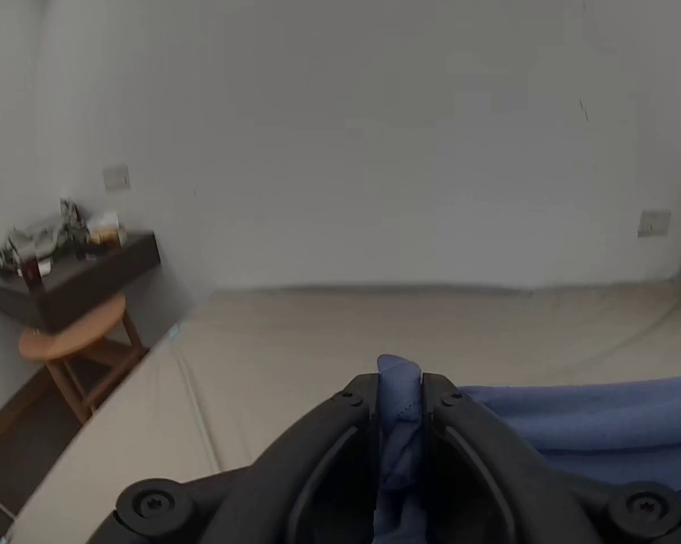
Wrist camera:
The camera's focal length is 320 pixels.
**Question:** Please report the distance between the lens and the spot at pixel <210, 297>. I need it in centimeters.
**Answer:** 120

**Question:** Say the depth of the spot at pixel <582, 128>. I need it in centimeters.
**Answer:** 77

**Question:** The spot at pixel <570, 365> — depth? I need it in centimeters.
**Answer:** 64

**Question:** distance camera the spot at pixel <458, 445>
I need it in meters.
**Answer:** 0.07

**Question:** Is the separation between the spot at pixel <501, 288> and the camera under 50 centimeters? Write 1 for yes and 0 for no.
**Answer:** 0

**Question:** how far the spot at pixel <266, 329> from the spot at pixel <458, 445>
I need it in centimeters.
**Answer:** 95

